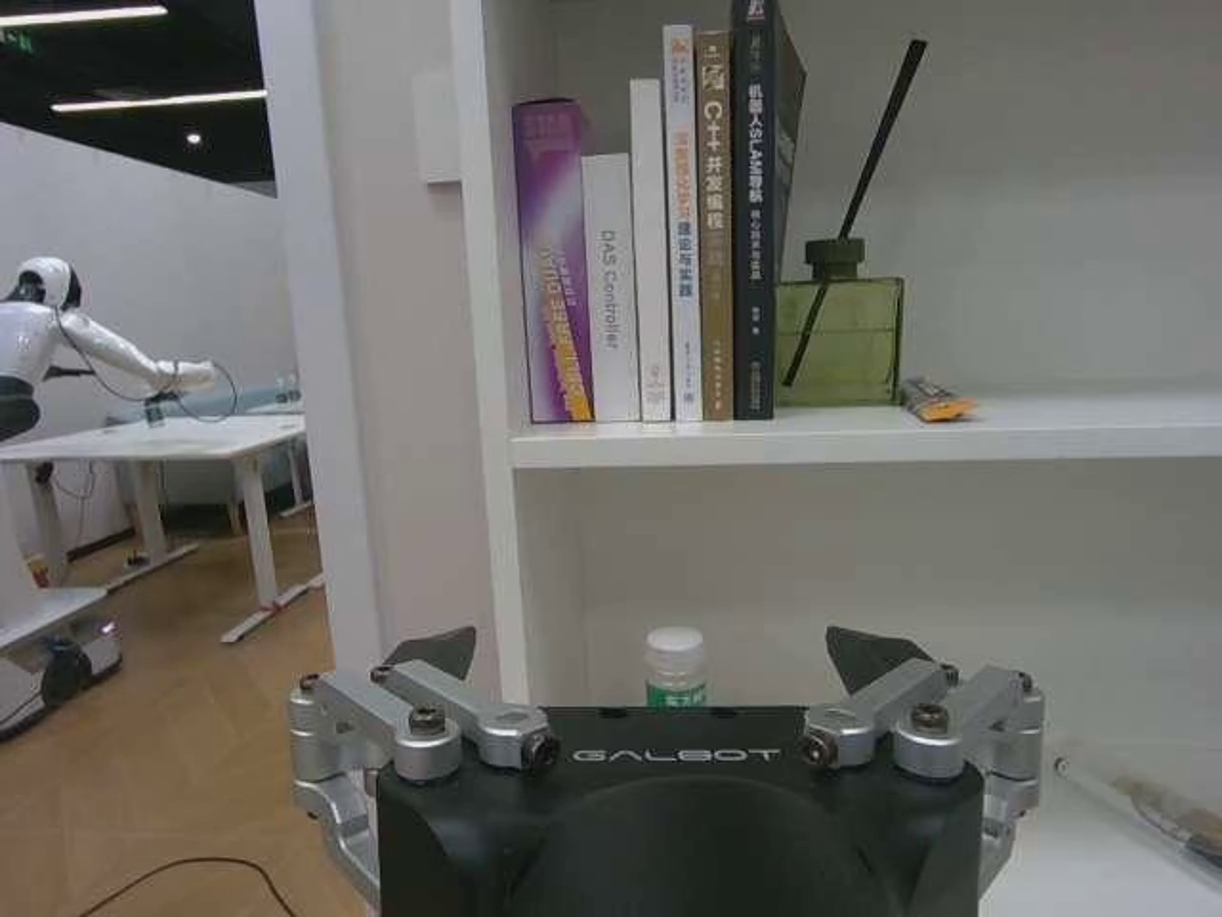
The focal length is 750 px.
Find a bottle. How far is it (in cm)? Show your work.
Pixel: (673, 648)
Edge pixels: (648, 667), (703, 667)
Span in the image = 703 - 648 = 55 px
Real span ≈ 3.7 cm
Distance = focal length * real span / span in the image = 750 * 3.7 / 55 = 50.5 cm
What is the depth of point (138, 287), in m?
4.081
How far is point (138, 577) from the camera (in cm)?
350.2
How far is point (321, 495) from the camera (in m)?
0.733
